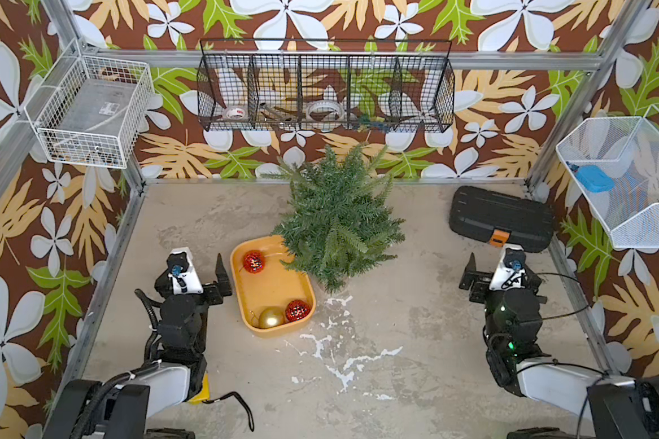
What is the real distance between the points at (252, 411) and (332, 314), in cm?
26.9
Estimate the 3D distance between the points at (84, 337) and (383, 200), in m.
0.77
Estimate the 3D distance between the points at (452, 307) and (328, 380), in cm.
33.5
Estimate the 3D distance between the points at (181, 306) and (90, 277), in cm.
49.2
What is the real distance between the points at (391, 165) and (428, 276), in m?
0.37
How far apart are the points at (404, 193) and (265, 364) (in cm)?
62.0
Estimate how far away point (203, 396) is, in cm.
83.1
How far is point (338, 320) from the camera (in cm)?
95.4
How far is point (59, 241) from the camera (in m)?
0.89
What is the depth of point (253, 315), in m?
0.95
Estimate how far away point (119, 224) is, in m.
1.18
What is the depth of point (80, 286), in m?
0.97
